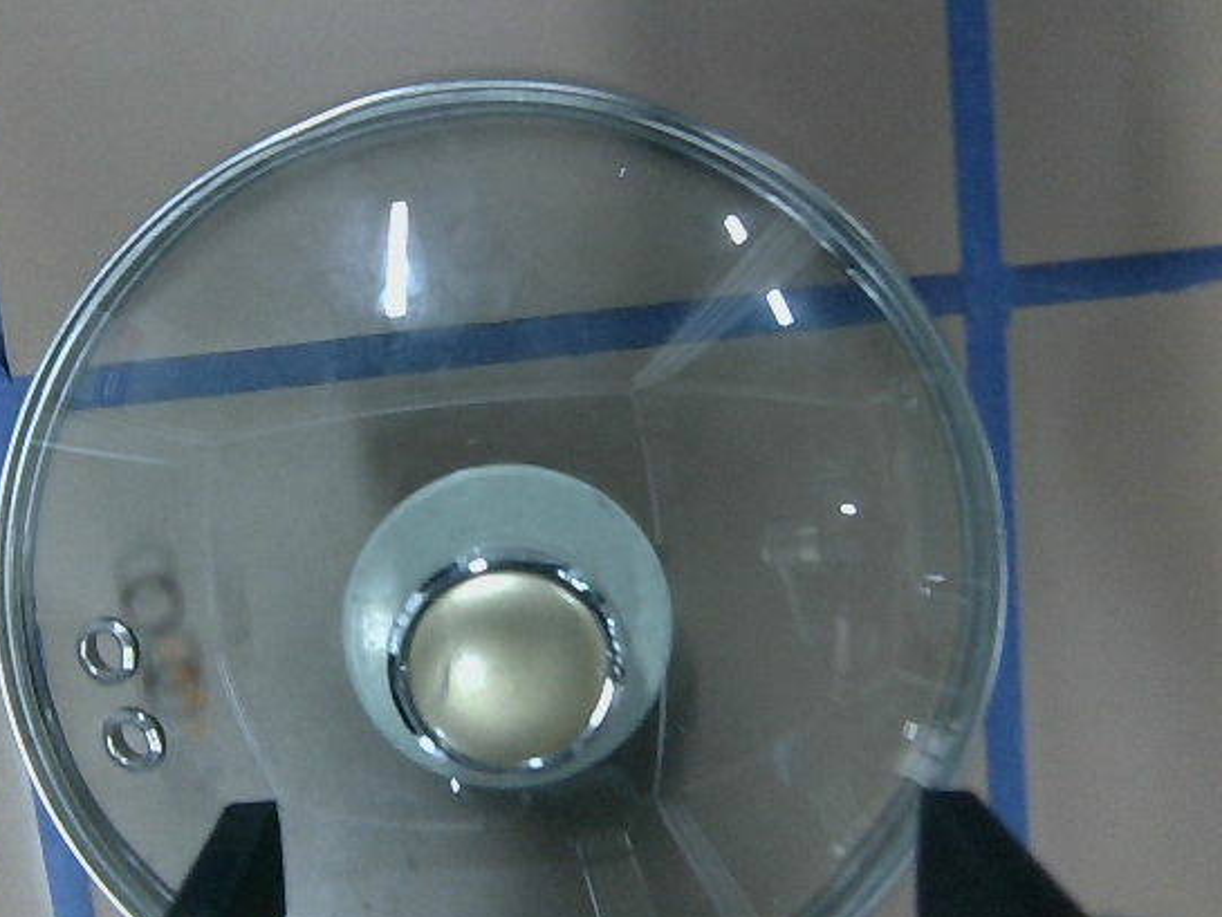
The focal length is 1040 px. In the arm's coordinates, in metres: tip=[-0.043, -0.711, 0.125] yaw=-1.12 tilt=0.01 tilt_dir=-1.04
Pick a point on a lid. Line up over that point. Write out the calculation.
Lid: pixel (463, 310)
Where the gripper would land: (552, 621)
Gap right in the picture ≈ -0.023 m
Gap up in the picture ≈ 0.082 m
Picture right, in the arm's axes = (cos(yaw), sin(yaw)) = (cos(-1.12), sin(-1.12)) = (0.436, -0.900)
Picture up, in the arm's axes = (-sin(yaw), cos(yaw)) = (0.900, 0.436)
Move = gap right · picture right + gap up · picture up = -0.023 · (0.436, -0.900) + 0.082 · (0.900, 0.436) = (0.064, 0.056) m
Target = tip + move = (-0.043, -0.711) + (0.064, 0.056) = (0.021, -0.655) m
Distance to move = √(0.064² + 0.056²) = 0.085 m
Lined up already (within 0.02 m)? 0.085 ≥ 0.02, so no
